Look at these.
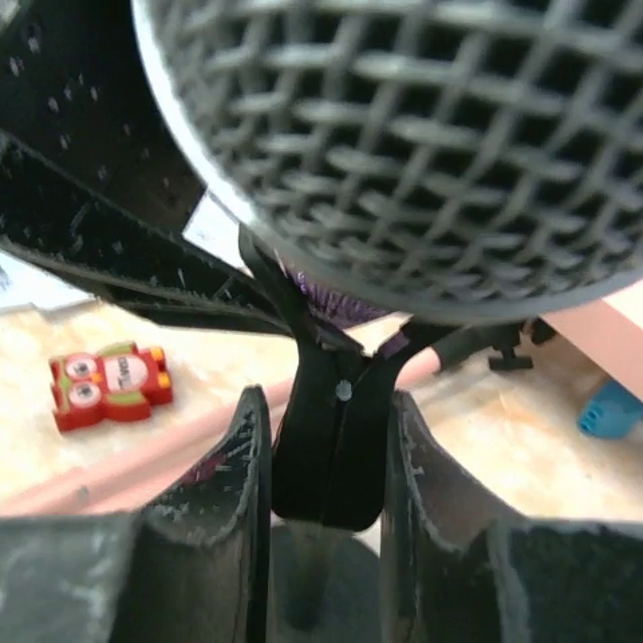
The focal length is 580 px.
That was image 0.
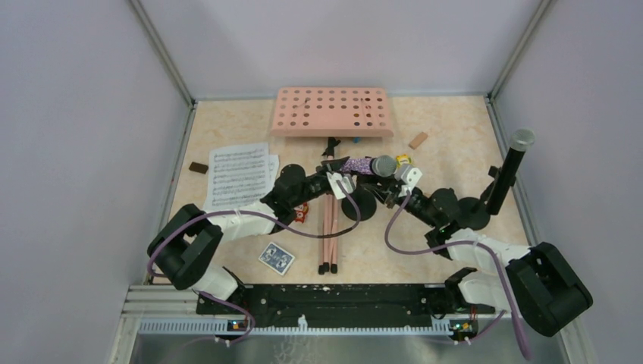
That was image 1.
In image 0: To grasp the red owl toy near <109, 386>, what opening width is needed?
Approx. 68 millimeters
